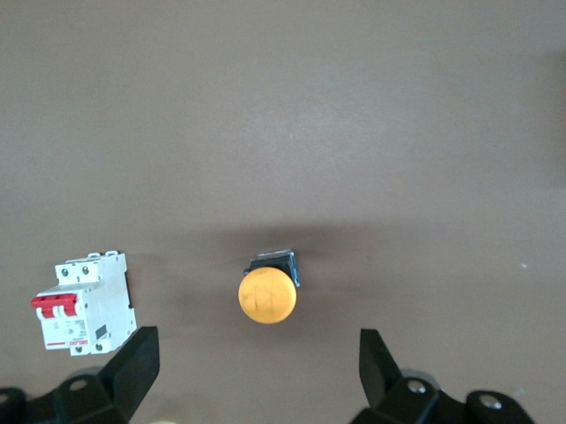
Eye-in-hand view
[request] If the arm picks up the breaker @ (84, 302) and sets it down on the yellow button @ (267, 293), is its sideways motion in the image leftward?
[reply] no
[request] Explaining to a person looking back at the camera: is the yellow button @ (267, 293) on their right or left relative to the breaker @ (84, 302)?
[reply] left
